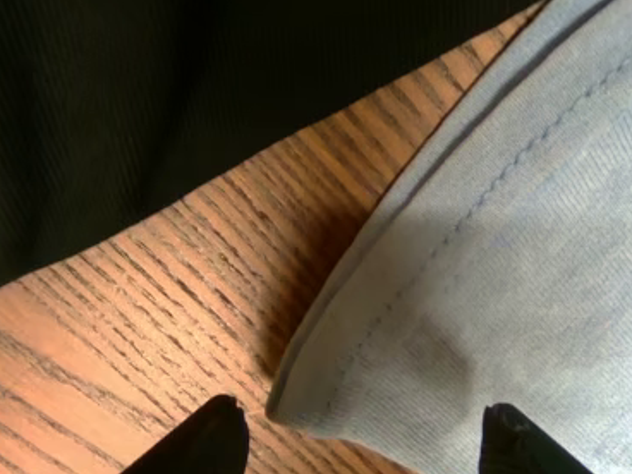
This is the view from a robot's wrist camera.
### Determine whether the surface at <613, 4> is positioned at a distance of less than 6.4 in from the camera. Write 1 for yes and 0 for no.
1

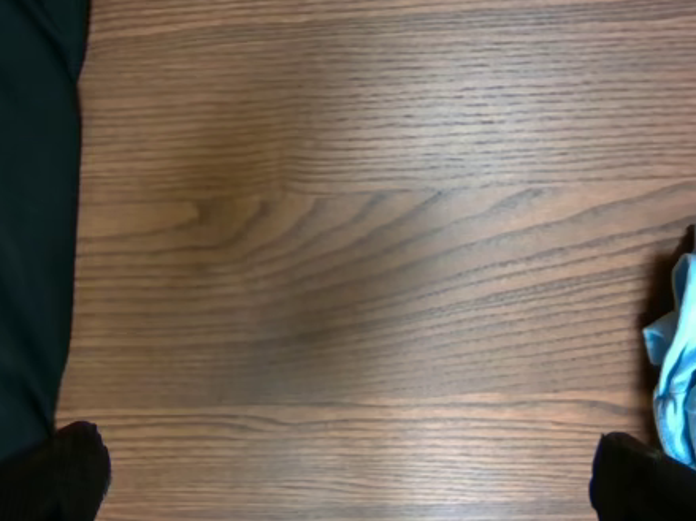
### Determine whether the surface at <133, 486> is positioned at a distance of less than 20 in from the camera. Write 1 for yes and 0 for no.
1

